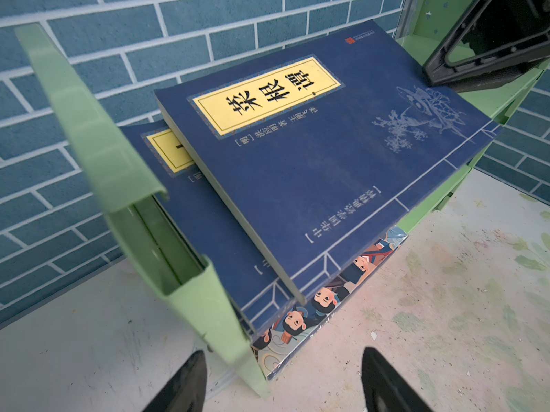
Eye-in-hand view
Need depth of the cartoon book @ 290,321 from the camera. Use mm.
229 mm

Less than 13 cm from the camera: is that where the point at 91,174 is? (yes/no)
Yes

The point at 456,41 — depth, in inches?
6.3 in

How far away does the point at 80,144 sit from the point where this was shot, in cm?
6.5 cm

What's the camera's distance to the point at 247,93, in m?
0.156 m

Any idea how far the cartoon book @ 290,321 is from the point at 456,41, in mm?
248 mm

